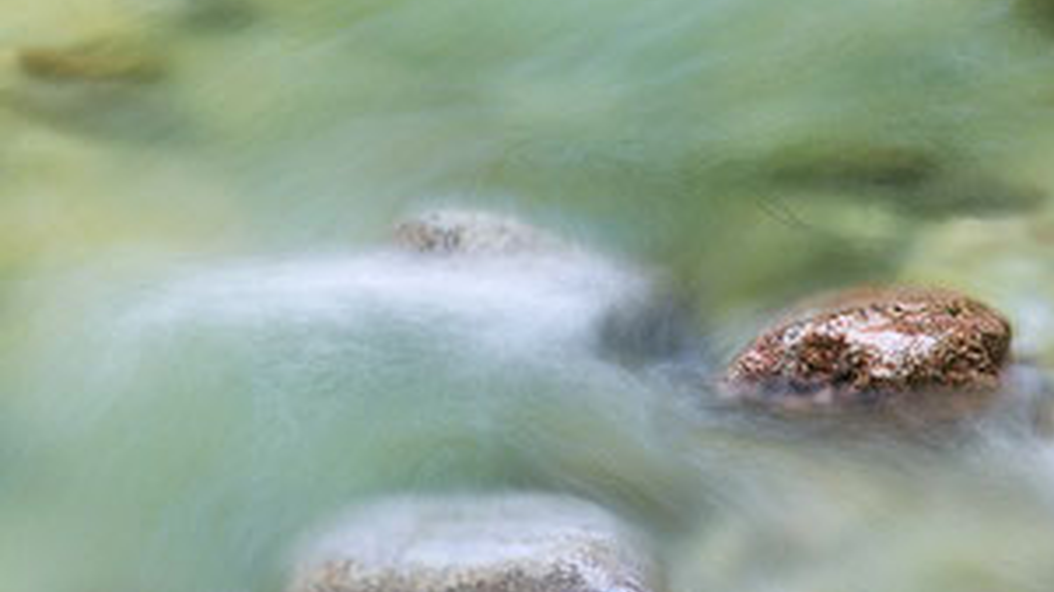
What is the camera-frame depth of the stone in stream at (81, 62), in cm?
538.7
